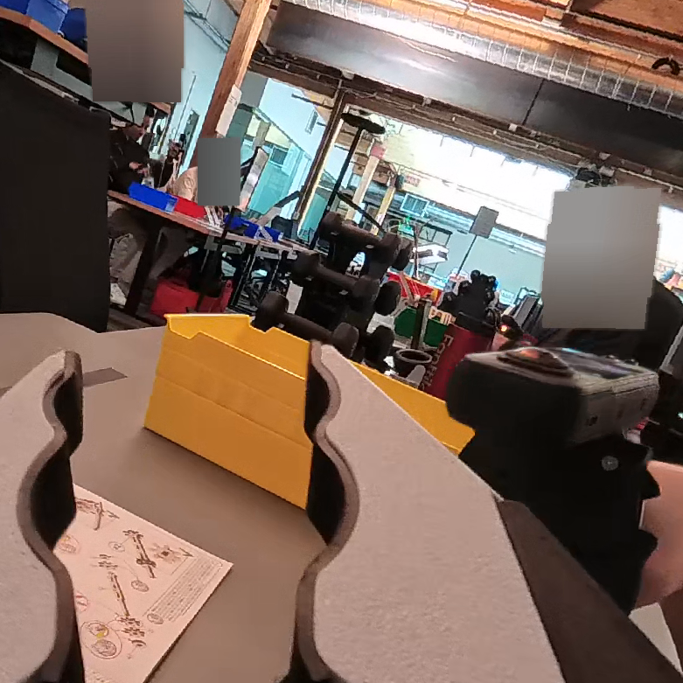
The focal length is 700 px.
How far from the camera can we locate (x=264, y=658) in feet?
1.138

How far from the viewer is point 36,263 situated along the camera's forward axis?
1019 millimetres

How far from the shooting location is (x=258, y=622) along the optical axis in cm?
37.7

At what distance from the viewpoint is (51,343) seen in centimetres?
73.3

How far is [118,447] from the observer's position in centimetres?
52.9

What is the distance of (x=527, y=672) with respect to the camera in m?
0.073

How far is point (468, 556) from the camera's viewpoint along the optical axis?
8.7 cm
